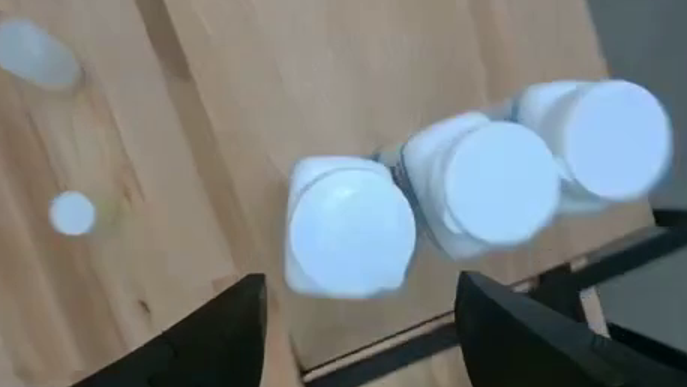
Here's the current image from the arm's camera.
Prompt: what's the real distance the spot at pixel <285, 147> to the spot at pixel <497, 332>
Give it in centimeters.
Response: 15.7 centimetres

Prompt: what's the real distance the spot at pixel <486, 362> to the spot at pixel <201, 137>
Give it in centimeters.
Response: 31.2 centimetres

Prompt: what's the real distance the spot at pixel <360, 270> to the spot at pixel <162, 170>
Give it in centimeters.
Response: 25.6 centimetres

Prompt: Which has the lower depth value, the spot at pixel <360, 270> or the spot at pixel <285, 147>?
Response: The spot at pixel <360, 270>

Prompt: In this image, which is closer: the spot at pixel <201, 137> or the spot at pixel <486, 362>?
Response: The spot at pixel <486, 362>

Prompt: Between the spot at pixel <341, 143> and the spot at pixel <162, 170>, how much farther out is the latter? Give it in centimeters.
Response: 12.6 centimetres

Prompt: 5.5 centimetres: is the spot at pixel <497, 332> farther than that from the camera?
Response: Yes

